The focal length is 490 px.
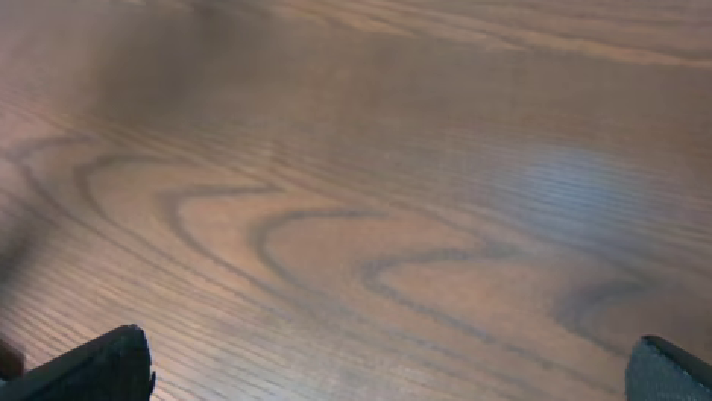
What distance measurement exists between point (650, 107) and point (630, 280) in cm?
14.0

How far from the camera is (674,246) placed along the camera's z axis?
1.017 feet

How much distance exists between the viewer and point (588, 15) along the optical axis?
0.413 metres

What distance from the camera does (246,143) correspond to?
445mm

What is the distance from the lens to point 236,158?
17.35 inches

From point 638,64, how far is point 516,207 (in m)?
0.160

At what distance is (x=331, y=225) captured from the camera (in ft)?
1.262

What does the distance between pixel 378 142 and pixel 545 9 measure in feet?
0.639

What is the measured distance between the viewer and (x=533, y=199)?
1.150ft

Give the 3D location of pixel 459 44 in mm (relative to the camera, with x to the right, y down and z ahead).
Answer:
(93, -140, 434)

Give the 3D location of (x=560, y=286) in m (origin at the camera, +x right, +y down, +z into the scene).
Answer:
(0.136, 0.057, 0.319)

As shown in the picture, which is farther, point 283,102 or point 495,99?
point 283,102

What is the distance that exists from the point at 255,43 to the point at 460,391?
38.0 cm

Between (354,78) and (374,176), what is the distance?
0.354 ft

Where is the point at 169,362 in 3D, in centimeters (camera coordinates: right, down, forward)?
(-13.6, 11.8, 36.9)

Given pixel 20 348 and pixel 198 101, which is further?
pixel 198 101

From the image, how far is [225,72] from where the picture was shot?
49.5 centimetres

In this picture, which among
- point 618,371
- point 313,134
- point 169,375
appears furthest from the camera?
point 313,134

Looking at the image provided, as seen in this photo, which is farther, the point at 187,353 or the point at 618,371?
the point at 187,353

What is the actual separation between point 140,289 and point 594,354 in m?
0.337

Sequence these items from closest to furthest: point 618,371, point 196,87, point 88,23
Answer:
1. point 618,371
2. point 196,87
3. point 88,23

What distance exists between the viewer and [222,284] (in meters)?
0.386

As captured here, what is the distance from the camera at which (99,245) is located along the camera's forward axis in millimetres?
436
